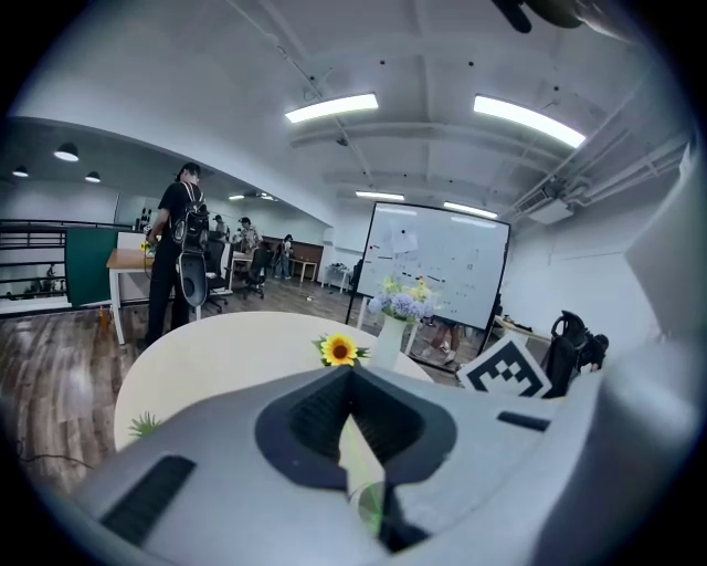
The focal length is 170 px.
Operator: For this image, determine the depth of pixel (270, 373). Use feet.
Robot: approximately 1.4 feet
Operator: Which is farther from the spot the photo was taken from, pixel (373, 195) or pixel (294, 275)?
Robot: pixel (294, 275)
Operator: Depth of pixel (272, 145) from the viewer (feet)?
Robot: approximately 8.1 feet
Operator: At what distance from the camera does pixel (429, 168) appear (feet)?
Robot: approximately 9.0 feet
